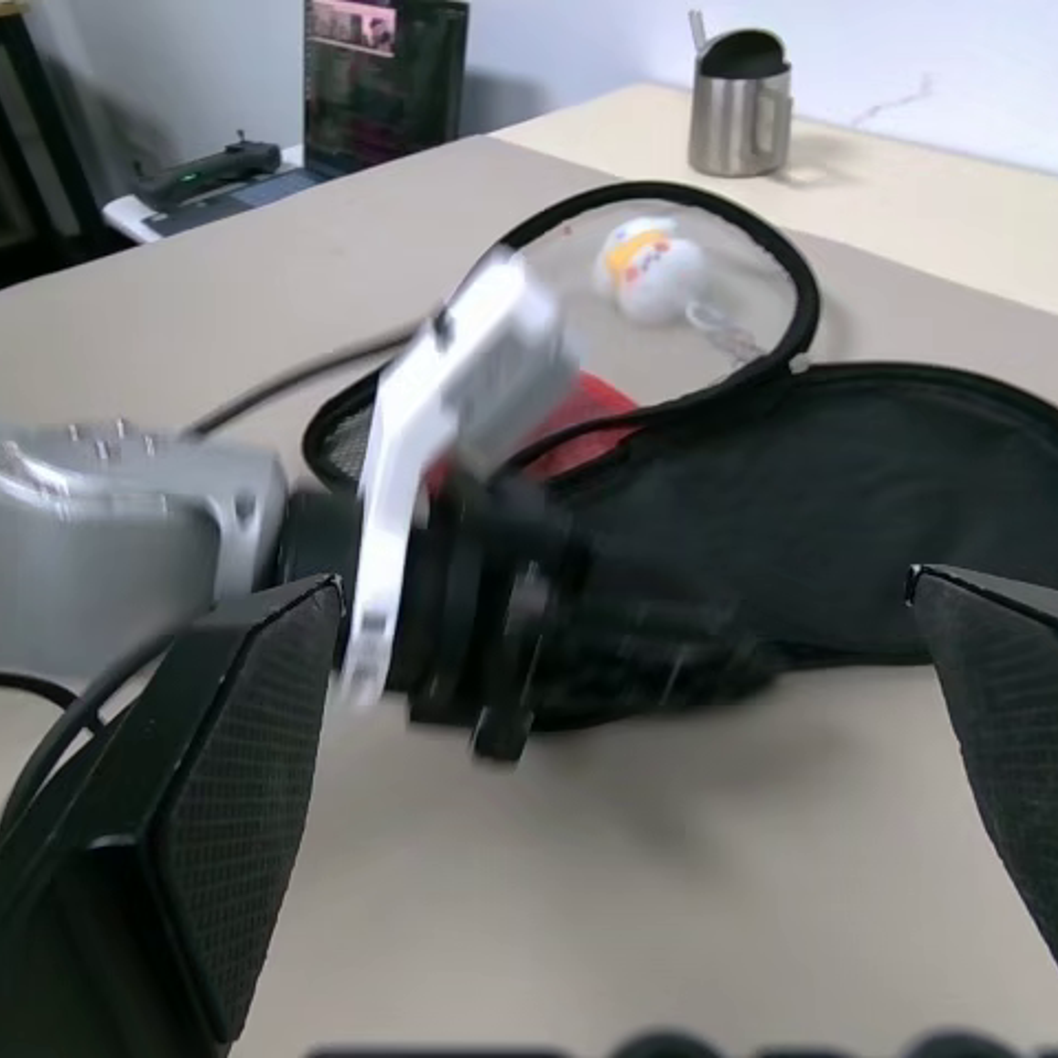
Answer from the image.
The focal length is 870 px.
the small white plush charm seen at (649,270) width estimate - 6.1 cm
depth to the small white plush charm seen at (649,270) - 48.0 cm
